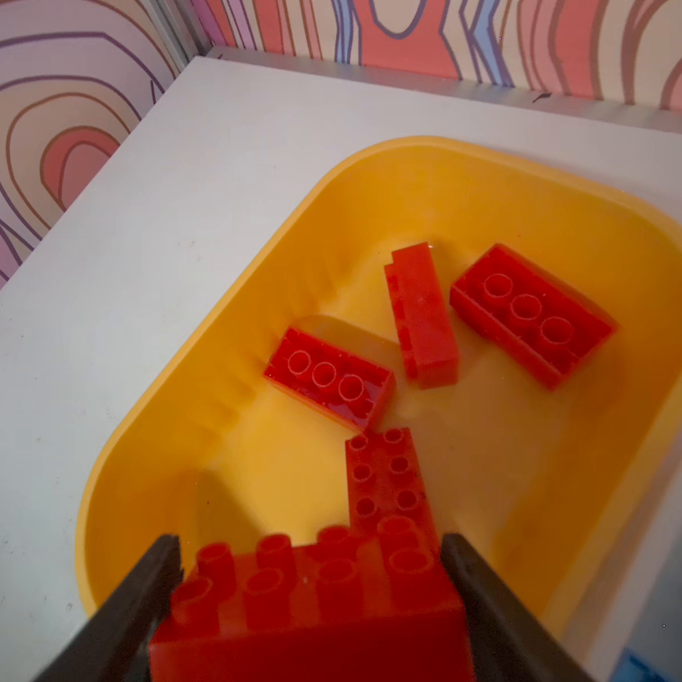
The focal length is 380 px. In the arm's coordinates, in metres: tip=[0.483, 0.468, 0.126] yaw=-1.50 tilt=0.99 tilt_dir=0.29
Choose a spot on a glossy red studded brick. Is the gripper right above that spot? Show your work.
Glossy red studded brick: pixel (310, 620)
Where the gripper would land: (298, 557)
Gap right in the picture ≈ 0.010 m
Gap up in the picture ≈ -0.009 m
Picture right, in the arm's axes = (cos(yaw), sin(yaw)) = (cos(-1.50), sin(-1.50)) = (0.071, -0.997)
Picture up, in the arm's axes = (-sin(yaw), cos(yaw)) = (0.997, 0.071)
Move = gap right × picture right + gap up × picture up = 0.010 × (0.071, -0.997) + (-0.009) × (0.997, 0.071) = (-0.008, -0.011) m
Target = tip + move = (0.483, 0.468) + (-0.008, -0.011) = (0.475, 0.457) m
Length of the move = √((-0.008)² + (-0.011)²) = 0.014 m
Lined up (within 0.02 m)? 0.014 < 0.02, so yes
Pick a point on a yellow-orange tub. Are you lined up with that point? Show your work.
Yellow-orange tub: pixel (663, 248)
Where the gripper would land: (298, 557)
Gap right in the picture ≈ 0.125 m
Gap up in the picture ≈ 0.089 m
Picture right, in the arm's axes = (cos(yaw), sin(yaw)) = (cos(-1.50), sin(-1.50)) = (0.071, -0.997)
Picture up, in the arm's axes = (-sin(yaw), cos(yaw)) = (0.997, 0.071)
Move = gap right × picture right + gap up × picture up = 0.125 × (0.071, -0.997) + 0.089 × (0.997, 0.071) = (0.098, -0.118) m
Target = tip + move = (0.483, 0.468) + (0.098, -0.118) = (0.581, 0.350) m
Length of the move = √(0.098² + (-0.118)²) = 0.153 m
Lined up (within 0.02 m)? 0.153 ≥ 0.02, so no
